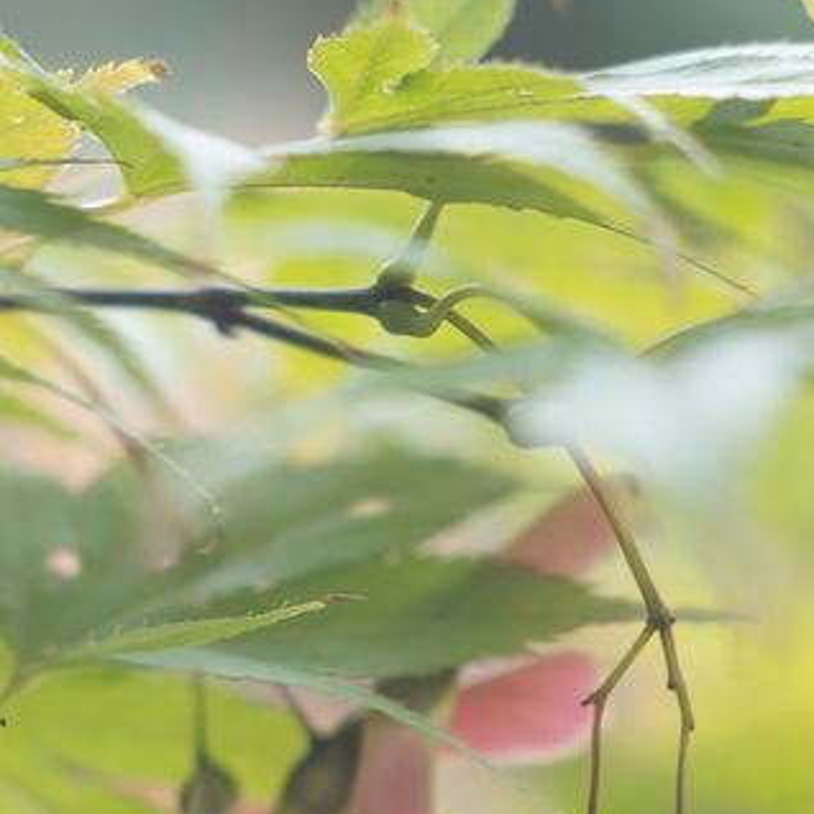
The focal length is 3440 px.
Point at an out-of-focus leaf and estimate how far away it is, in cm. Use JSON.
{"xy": [410, 623], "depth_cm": 21.4}
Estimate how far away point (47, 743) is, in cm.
23.6
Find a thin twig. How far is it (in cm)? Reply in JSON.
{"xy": [656, 628], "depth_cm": 20.6}
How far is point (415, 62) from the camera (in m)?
0.192
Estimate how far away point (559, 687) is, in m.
0.238
